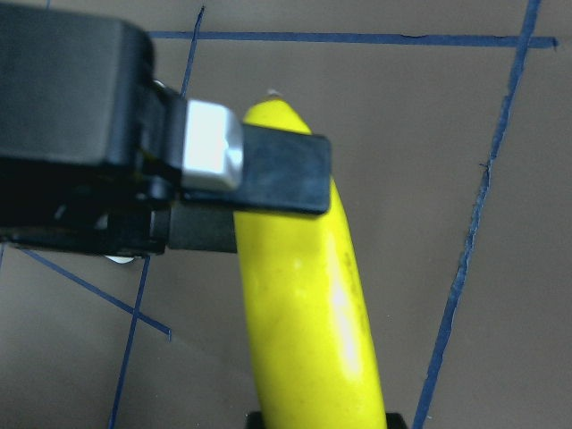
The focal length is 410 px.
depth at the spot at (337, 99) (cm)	44.6
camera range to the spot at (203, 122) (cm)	11.1
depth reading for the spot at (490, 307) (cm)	36.0
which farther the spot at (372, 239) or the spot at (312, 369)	spot at (372, 239)
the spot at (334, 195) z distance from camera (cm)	13.9
